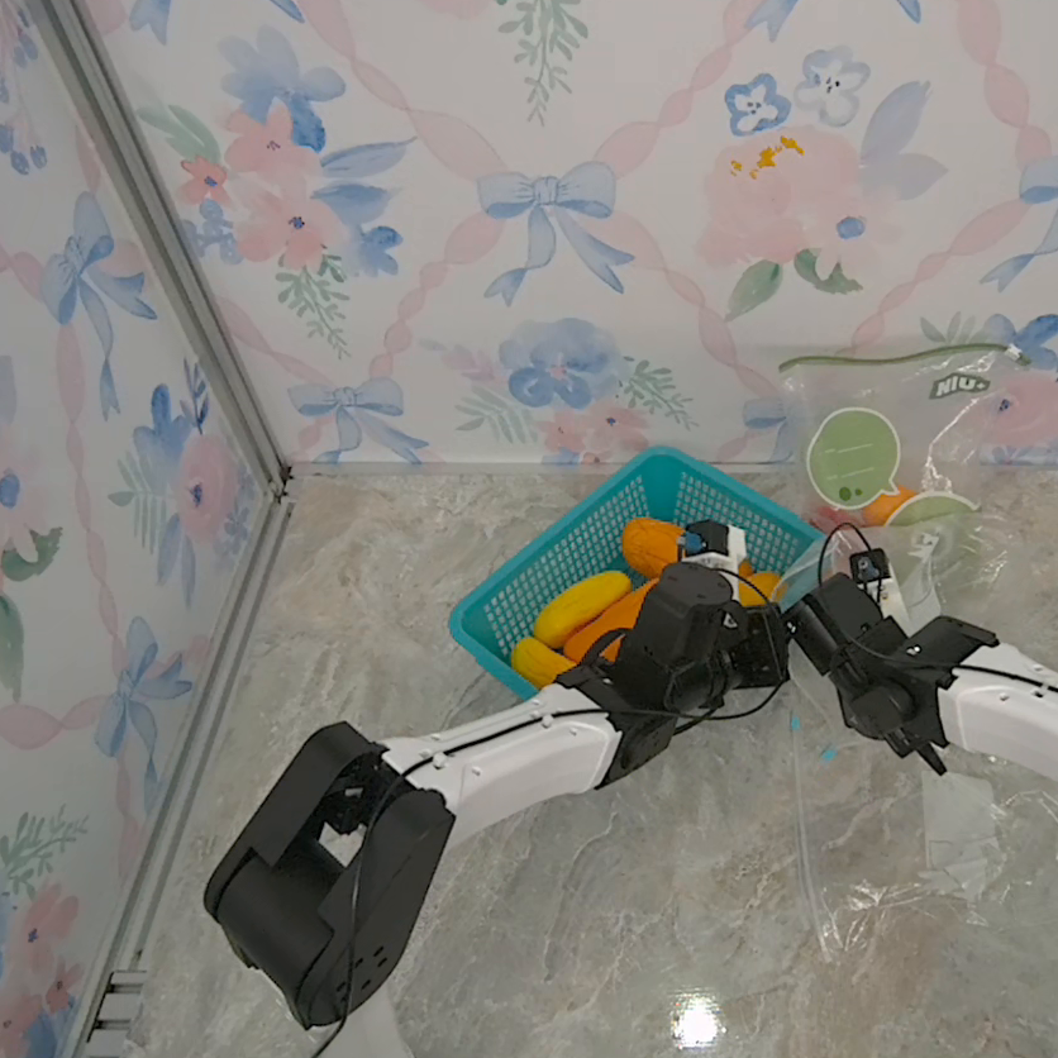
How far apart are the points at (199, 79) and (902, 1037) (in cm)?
107.7
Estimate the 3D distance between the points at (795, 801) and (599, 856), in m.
0.20
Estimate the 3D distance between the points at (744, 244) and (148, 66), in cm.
59.4
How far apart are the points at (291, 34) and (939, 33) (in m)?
0.59
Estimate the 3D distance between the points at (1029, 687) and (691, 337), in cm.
66.3
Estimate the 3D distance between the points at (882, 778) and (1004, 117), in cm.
66.4
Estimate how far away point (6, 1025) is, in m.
0.78
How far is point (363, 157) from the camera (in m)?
0.95
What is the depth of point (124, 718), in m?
0.95
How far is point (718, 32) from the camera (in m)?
0.86
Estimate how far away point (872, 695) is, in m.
0.65
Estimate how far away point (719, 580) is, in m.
0.72
